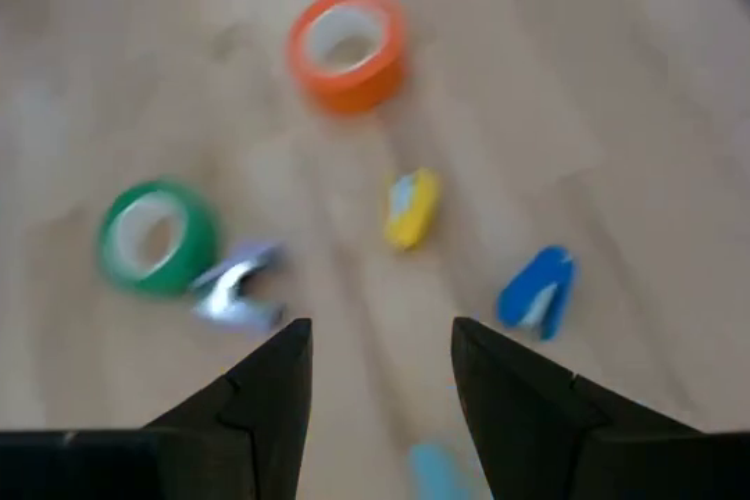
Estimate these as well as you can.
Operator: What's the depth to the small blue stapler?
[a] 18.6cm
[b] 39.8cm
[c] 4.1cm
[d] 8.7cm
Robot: [a] 18.6cm
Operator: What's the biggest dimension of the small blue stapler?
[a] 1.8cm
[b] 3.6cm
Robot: [b] 3.6cm
